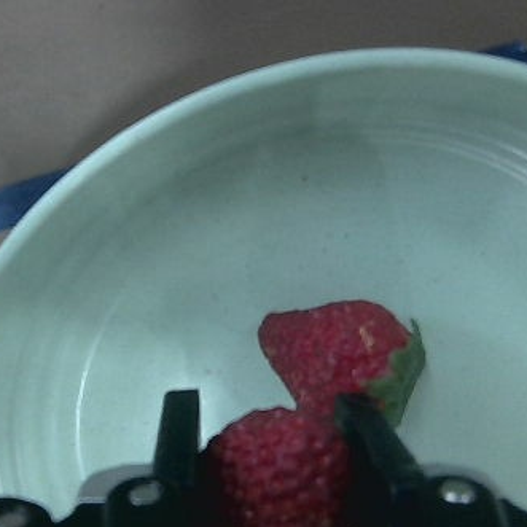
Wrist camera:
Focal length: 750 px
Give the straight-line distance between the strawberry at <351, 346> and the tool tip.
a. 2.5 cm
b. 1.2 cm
a
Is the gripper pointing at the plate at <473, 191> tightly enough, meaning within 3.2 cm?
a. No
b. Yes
a
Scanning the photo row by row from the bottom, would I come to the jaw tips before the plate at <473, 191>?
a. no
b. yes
b
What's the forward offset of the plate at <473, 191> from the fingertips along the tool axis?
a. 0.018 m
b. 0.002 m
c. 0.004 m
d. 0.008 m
a
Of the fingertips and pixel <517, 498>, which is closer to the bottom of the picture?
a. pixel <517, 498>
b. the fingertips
a
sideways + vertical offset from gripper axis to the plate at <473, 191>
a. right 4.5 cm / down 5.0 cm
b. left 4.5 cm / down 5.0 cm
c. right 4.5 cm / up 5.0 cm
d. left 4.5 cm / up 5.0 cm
c
